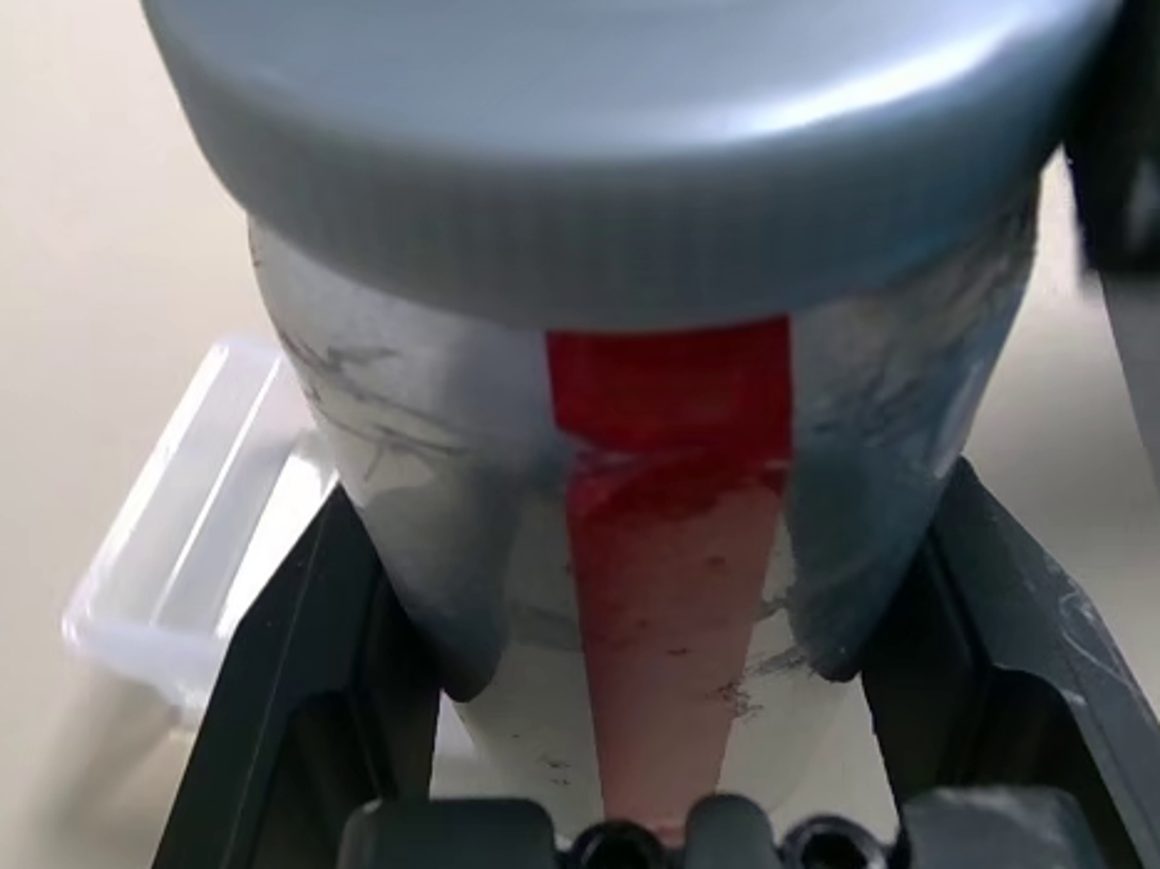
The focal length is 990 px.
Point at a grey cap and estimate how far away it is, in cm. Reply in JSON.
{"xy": [552, 70], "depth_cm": 4.5}
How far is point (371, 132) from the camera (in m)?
0.045
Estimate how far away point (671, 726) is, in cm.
8.6
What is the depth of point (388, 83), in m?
0.046
